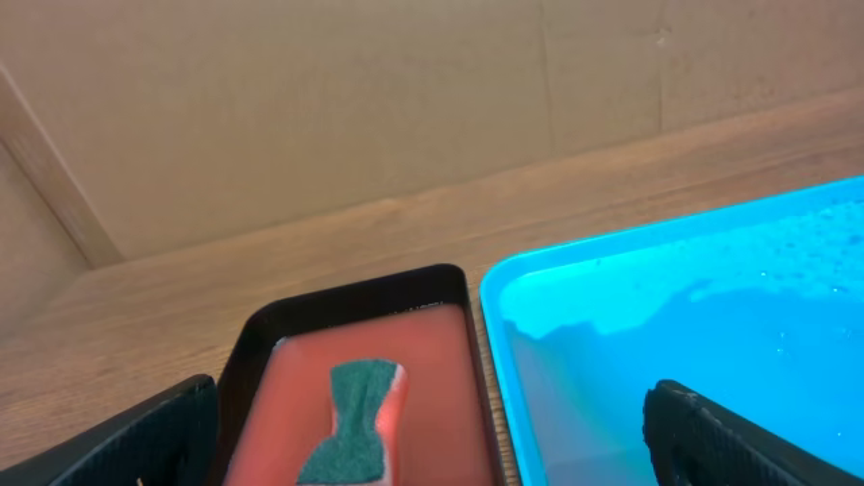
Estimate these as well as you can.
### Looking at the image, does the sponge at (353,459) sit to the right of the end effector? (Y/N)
N

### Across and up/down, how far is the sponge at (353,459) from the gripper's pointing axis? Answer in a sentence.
The sideways and vertical offset from the gripper's axis to the sponge at (353,459) is 4.3 centimetres to the left and 13.6 centimetres down.

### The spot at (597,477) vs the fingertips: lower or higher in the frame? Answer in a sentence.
In the frame, the spot at (597,477) appears lower than the fingertips.

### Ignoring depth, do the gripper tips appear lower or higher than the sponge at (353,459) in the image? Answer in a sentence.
The gripper tips are higher in the image.

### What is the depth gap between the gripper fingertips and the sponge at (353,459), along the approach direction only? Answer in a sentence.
The along-axis distance from the fingertips to the sponge at (353,459) works out to 8.9 centimetres.

